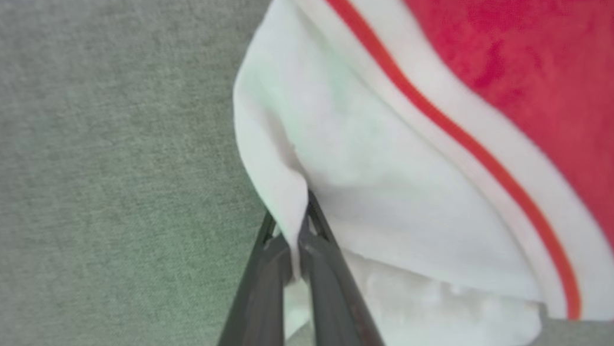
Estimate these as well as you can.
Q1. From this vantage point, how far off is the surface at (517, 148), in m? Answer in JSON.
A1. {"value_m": 0.090}

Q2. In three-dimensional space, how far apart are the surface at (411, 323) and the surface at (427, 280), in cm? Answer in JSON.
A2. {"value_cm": 1.5}

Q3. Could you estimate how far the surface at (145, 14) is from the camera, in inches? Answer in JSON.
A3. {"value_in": 3.5}

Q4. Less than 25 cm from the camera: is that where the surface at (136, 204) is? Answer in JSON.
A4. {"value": true}

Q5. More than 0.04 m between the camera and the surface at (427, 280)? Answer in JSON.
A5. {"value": true}

